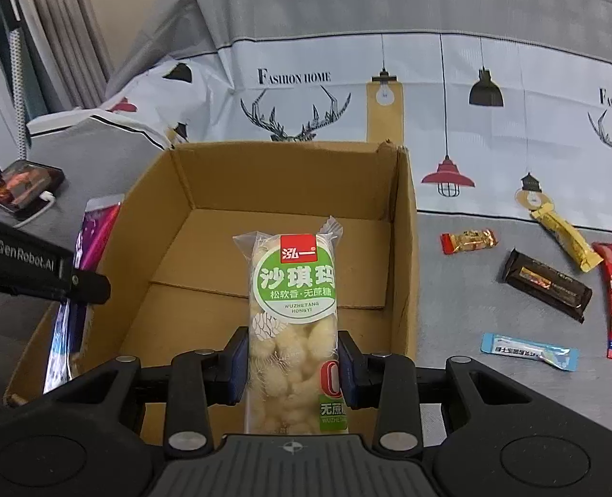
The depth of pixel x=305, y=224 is 43 cm.
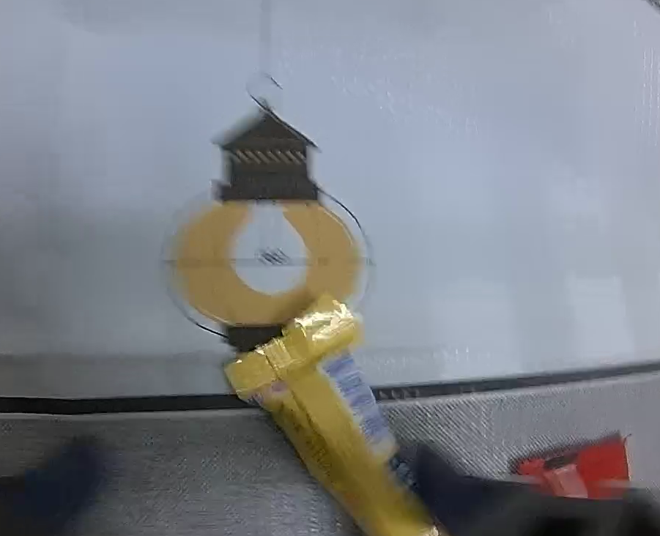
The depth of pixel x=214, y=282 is 16 cm.
